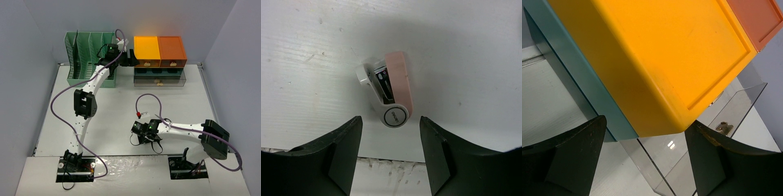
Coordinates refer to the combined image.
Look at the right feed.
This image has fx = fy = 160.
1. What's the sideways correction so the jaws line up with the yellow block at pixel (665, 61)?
right: 1.6 cm
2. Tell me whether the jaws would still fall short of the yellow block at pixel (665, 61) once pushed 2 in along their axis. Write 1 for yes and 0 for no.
0
